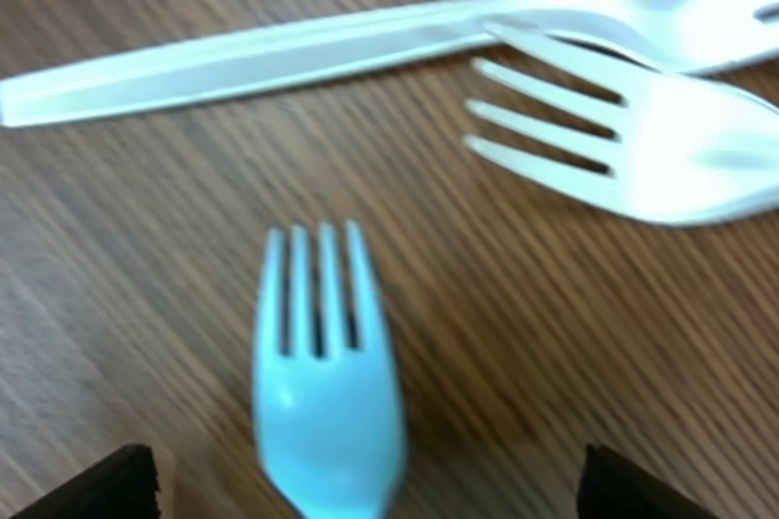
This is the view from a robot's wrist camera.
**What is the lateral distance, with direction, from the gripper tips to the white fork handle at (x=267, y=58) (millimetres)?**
About 19 mm to the left.

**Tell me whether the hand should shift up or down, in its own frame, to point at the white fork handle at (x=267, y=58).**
Shift up.

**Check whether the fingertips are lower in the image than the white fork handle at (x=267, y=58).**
Yes.

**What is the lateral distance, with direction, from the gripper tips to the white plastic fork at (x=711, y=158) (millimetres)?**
About 62 mm to the right.

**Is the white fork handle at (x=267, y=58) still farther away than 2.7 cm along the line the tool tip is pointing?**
Yes.

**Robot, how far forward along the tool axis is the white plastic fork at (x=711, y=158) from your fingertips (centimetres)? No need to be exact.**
Roughly 3 cm ahead of the tips.

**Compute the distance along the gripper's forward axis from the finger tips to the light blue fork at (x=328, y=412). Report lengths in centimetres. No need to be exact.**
Close to 1 cm.

